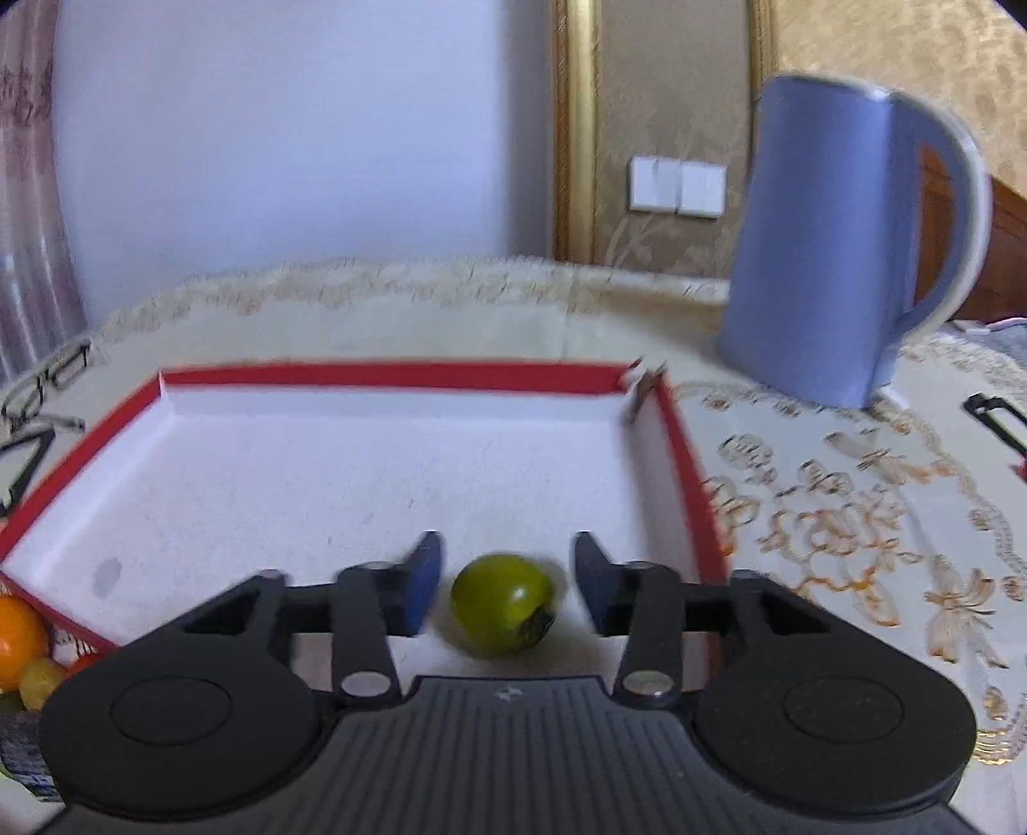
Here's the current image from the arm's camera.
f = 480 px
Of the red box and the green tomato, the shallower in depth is the green tomato.
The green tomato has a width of 0.033 meters.
